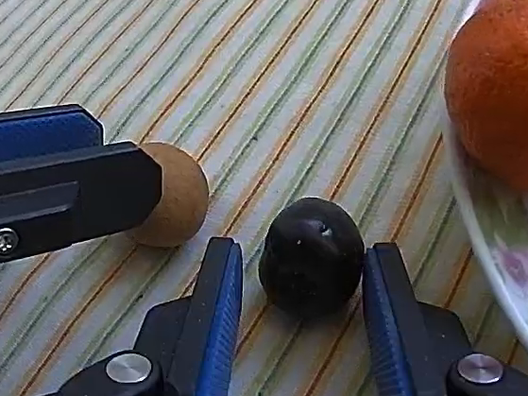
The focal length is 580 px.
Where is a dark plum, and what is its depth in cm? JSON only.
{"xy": [313, 257], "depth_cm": 11.5}
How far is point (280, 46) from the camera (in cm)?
18.2
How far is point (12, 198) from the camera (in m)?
0.095
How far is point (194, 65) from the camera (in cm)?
17.8
